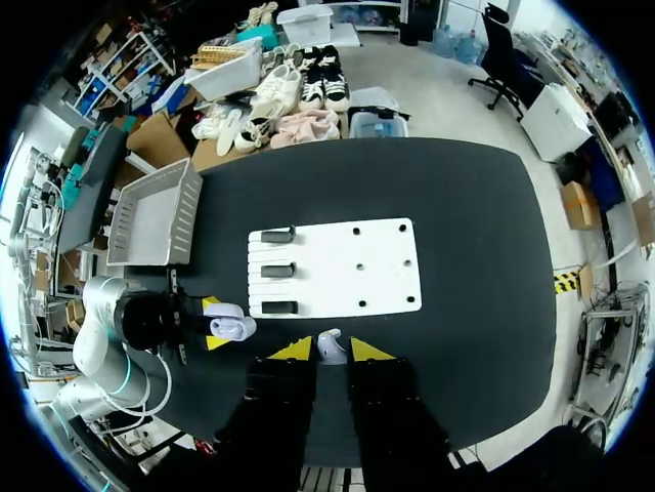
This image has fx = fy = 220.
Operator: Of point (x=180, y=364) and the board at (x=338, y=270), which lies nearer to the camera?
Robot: point (x=180, y=364)
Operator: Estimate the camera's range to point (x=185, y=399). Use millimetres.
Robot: The depth is 350 mm.
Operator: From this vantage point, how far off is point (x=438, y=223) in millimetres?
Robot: Its depth is about 361 mm.
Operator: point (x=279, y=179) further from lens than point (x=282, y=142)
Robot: nope
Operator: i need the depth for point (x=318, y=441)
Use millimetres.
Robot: It's about 312 mm away.
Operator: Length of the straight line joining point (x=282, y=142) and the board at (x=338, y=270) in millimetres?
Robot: Roughly 541 mm in a straight line.
